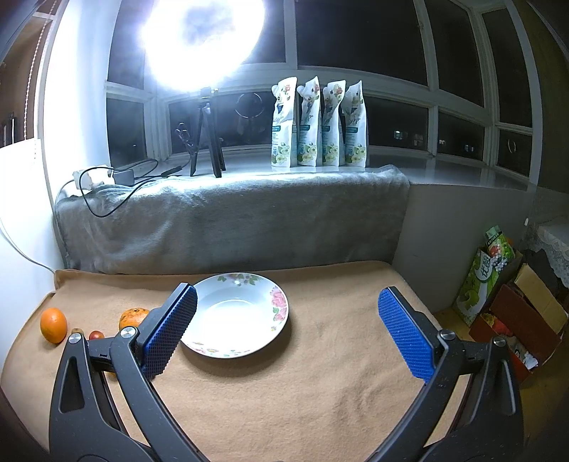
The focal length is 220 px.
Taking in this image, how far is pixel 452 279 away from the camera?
50.4cm

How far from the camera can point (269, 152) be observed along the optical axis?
101.2 cm

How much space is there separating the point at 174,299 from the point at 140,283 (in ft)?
1.298

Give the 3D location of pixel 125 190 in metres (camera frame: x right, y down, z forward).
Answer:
(-0.320, -0.068, 0.346)

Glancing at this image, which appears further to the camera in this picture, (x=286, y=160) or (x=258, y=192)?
(x=286, y=160)

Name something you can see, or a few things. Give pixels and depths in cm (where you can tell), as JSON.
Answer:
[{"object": "large orange", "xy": [53, 325]}, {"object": "white floral plate", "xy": [235, 315], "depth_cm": 32.0}]

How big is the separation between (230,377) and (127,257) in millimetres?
308

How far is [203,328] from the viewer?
29.2 cm

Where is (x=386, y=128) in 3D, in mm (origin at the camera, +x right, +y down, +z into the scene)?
(566, -541, 1062)

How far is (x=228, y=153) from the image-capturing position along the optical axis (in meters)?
1.036

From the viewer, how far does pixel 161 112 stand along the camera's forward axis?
2.949ft

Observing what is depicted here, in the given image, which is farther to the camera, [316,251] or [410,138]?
[410,138]

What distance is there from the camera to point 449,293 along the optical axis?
1.746 feet

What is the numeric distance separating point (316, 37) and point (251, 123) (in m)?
0.600

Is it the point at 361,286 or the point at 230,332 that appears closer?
the point at 230,332

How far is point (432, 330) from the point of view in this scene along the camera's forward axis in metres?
0.066

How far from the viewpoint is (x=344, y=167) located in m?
0.508

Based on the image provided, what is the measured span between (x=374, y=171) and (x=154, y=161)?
1033 millimetres
